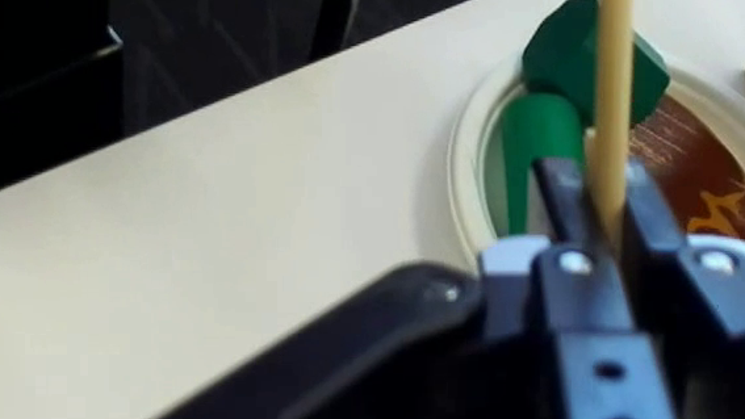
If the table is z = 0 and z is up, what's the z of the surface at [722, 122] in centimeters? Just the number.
0.0
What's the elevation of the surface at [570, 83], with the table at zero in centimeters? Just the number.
2.6
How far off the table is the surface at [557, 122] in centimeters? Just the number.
2.3
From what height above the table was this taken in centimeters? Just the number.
27.3
